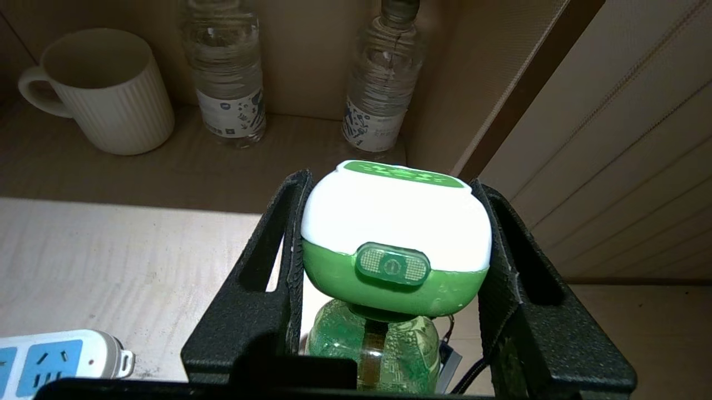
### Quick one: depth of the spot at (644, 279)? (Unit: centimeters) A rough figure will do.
133 cm

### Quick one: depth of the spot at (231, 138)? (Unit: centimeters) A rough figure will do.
42 cm

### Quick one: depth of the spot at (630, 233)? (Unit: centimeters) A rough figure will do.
94 cm

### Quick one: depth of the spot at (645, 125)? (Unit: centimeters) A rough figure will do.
57 cm

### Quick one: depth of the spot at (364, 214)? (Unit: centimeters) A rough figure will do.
8 cm

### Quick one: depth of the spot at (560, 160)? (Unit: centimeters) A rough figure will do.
65 cm

